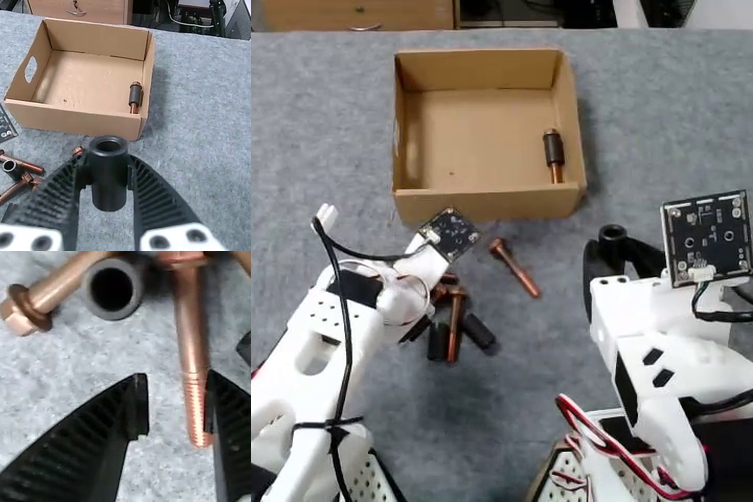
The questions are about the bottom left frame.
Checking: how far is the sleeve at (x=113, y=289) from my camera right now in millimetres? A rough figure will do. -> 141 millimetres
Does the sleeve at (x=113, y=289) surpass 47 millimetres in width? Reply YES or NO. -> NO
